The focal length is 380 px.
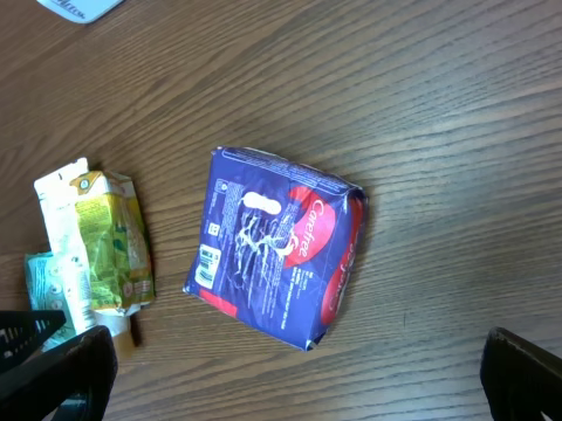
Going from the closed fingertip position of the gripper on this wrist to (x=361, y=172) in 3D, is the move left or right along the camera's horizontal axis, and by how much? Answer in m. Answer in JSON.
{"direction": "right", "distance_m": 0.062}

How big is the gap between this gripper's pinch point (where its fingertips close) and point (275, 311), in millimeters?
188

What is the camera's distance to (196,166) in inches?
14.66

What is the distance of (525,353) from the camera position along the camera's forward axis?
0.08 meters

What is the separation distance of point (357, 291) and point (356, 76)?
17.6 cm

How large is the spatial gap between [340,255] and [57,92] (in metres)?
0.39

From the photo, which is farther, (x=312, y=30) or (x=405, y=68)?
(x=312, y=30)

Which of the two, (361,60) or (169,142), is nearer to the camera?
(361,60)

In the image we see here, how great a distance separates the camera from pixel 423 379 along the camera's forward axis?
29.5 centimetres

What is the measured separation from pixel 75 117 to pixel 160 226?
0.17 m

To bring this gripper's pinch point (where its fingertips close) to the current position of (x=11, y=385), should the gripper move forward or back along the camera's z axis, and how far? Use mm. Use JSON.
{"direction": "back", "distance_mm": 28}

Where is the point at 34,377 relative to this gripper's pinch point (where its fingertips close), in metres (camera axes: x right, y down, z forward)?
(-0.048, -0.004, -0.025)

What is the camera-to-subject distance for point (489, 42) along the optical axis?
262 mm

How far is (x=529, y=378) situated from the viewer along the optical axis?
0.07 metres

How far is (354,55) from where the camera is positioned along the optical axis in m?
0.30

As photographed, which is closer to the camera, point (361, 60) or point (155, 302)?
point (361, 60)

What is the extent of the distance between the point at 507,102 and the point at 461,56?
4.7cm

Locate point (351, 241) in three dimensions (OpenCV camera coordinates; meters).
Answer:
(0.050, 0.022, 0.267)

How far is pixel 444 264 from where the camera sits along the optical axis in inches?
11.16

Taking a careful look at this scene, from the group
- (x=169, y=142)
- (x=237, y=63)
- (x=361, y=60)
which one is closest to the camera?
(x=361, y=60)

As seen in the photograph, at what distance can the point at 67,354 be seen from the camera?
0.258ft

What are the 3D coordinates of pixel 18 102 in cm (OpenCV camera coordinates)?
(-32.3, -13.4, 47.7)

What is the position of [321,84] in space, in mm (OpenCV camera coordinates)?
(34, -105, 315)

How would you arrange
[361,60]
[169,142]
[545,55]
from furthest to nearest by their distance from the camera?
[169,142], [361,60], [545,55]

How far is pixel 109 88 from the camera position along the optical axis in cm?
41.3

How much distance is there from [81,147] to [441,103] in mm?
381
